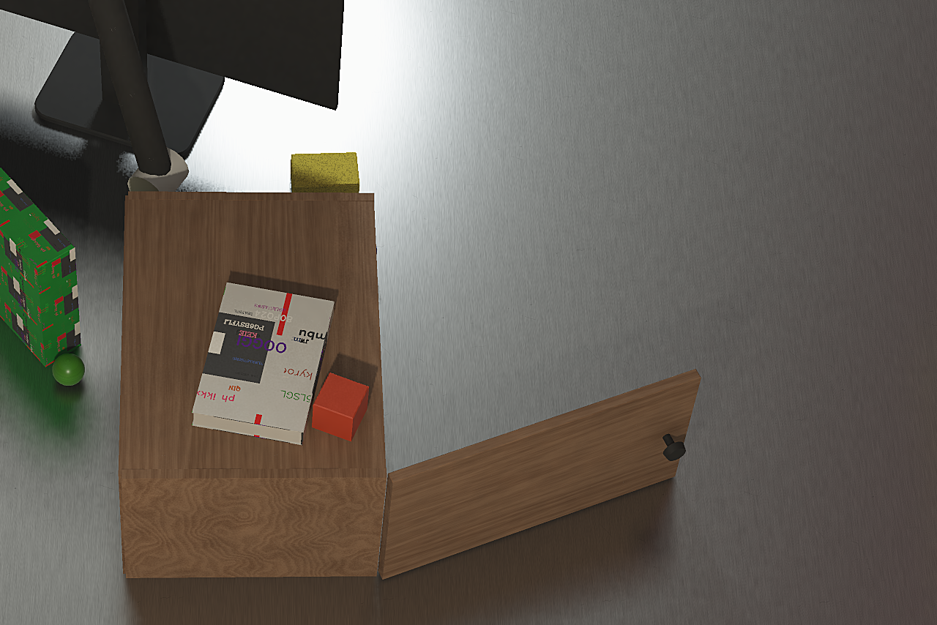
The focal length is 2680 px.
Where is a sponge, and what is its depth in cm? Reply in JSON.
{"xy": [324, 173], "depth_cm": 348.2}
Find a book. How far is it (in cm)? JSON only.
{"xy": [263, 364], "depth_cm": 304.6}
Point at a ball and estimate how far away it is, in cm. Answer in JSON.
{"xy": [68, 369], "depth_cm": 327.2}
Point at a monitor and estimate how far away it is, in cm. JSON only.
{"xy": [189, 59], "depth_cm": 348.0}
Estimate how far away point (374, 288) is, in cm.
315.5
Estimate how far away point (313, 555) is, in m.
3.13
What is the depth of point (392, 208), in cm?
350.4
